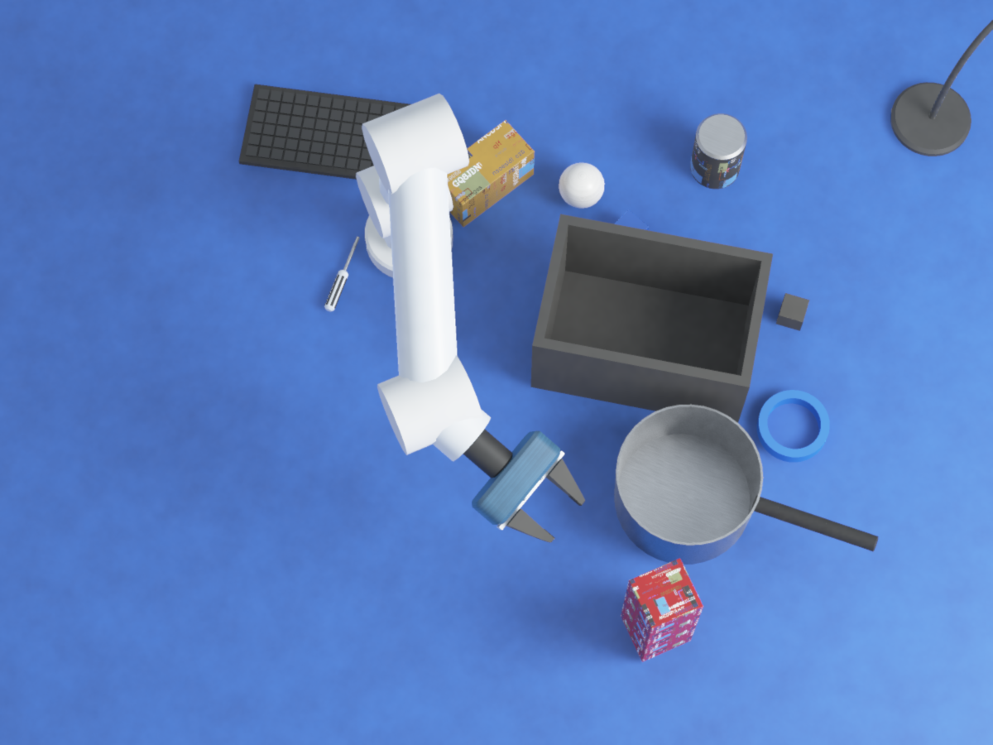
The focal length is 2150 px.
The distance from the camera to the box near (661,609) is 9.1 feet.
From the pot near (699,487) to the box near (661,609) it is 1.0 feet.
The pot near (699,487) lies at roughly 9.9 feet from the camera.
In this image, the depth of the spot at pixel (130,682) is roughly 9.6 feet.
